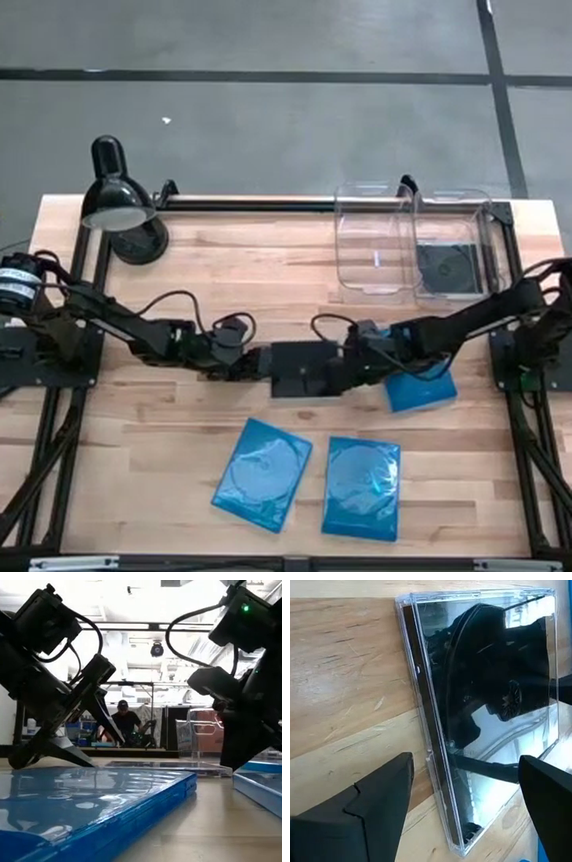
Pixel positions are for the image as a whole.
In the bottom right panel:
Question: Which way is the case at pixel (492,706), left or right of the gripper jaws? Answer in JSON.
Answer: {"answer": "right"}

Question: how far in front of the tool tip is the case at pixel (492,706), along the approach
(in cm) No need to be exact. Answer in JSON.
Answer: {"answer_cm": 5}

